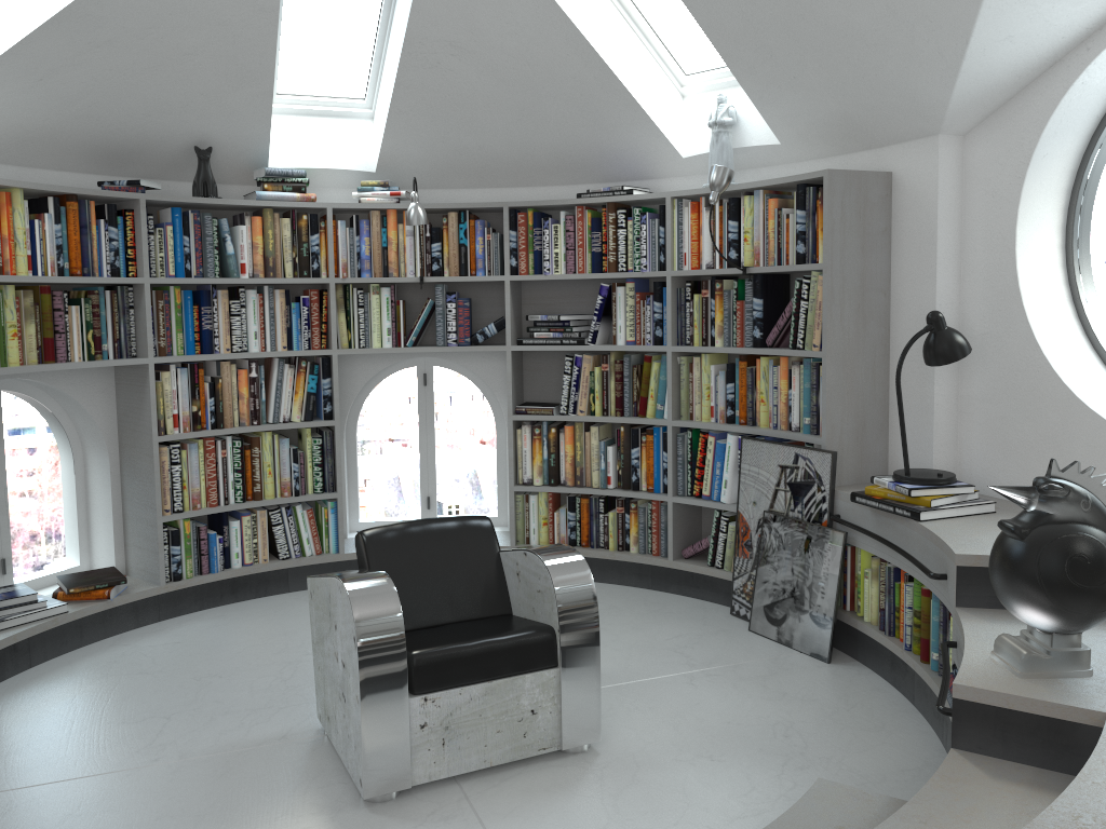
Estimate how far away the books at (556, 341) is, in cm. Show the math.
Endpoints: (516, 342), (586, 340)
True size ≈ 38.7 cm
Size in pixels = √((586 − 516)² + (342 − 340)²) = 70 px
Focal length ≈ 960 px
Depth = focal length × true size / size in pixels = 960 × 38.7 / 70 = 530.7 cm
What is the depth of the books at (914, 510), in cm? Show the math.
Endpoints: (851, 501), (995, 510)
True size ≈ 56.2 cm
Size in pixels = √((995 − 851)² + (510 − 501)²) = 144 px
Depth = focal length × true size / size in pixels = 960 × 56.2 / 144 = 374.7 cm
